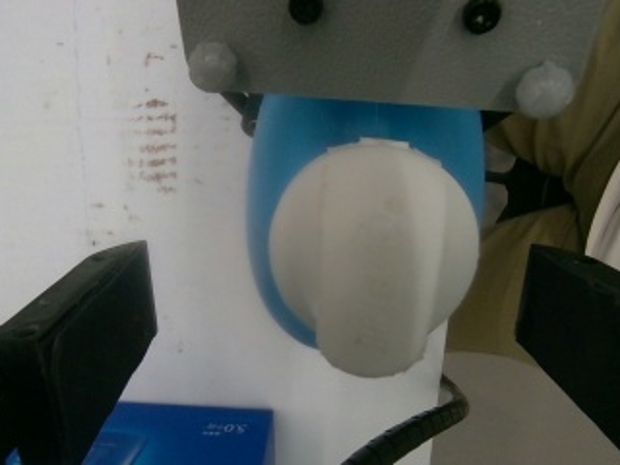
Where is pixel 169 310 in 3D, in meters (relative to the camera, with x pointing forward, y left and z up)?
(0.351, 0.119, -0.067)

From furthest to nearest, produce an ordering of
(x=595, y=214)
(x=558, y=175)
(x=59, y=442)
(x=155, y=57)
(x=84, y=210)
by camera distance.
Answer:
(x=558, y=175) > (x=595, y=214) > (x=84, y=210) > (x=155, y=57) > (x=59, y=442)

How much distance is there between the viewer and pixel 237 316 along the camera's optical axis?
0.35m

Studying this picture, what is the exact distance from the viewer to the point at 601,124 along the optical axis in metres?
0.41

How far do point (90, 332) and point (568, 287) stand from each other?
0.09m

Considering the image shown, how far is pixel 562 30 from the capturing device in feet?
0.22

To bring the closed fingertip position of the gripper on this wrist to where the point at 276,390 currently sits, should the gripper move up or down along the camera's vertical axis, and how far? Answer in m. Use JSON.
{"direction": "down", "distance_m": 0.130}

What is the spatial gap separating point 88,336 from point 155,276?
290mm

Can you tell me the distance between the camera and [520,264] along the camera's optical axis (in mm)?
462

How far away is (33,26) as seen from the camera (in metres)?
0.31

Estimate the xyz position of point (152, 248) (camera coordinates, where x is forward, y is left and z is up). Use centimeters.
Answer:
(34.1, 13.0, -1.4)

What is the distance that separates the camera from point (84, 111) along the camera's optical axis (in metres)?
0.32

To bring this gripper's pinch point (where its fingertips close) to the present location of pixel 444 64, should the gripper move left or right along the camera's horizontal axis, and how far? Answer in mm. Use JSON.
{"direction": "right", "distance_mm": 18}

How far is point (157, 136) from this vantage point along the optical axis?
1.063 ft

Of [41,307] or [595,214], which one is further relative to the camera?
[595,214]

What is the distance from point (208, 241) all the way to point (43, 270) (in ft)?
0.48

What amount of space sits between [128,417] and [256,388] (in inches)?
4.31

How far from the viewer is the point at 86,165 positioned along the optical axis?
1.081 ft

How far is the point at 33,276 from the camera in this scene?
34.8 centimetres

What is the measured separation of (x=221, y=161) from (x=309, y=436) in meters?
0.25

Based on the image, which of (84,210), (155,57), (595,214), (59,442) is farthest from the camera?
(595,214)

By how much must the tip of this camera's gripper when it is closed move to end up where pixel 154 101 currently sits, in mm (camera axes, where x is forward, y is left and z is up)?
(205, 125, 109)

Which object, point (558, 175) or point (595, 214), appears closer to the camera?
point (595, 214)

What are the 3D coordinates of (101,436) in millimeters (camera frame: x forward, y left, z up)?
(318, 162, -159)

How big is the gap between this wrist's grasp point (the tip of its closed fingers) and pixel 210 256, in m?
0.24

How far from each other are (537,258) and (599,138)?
16.20 inches

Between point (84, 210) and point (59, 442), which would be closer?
point (59, 442)
